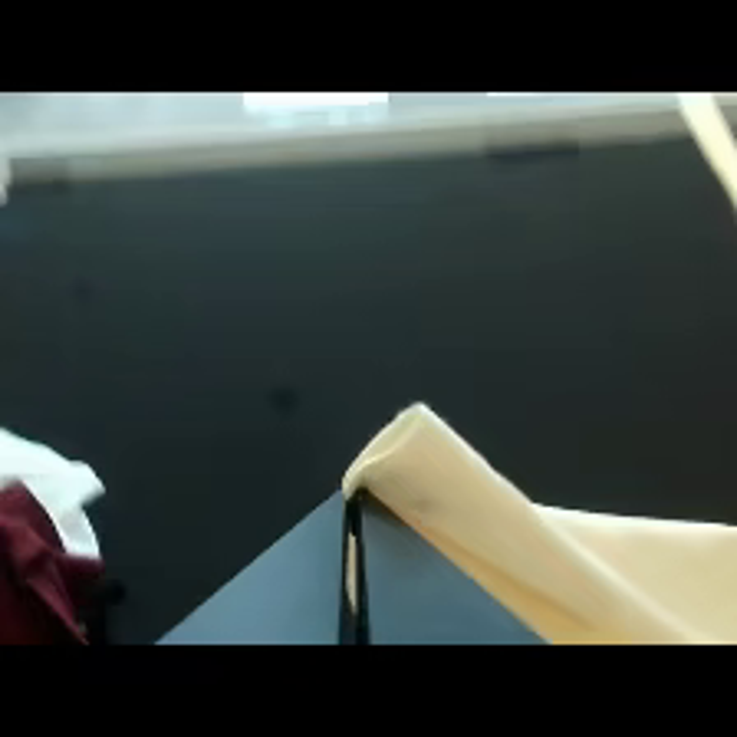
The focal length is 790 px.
Checking: how far is the surface at [416, 376] from my camera right now?
Answer: 0.762 metres, roughly.
Tell me the distance from the viewpoint to the surface at [27, 521].
Answer: 0.598 metres.
Which has more distance from the camera: the surface at [195, 554] or the surface at [666, 241]?
Answer: The more distant is the surface at [666, 241].
How far is the surface at [735, 376] from me, looking through this camera?
Answer: Its depth is about 0.741 metres.
How much distance separates the camera from the surface at [231, 324]?
Answer: Around 0.807 metres.
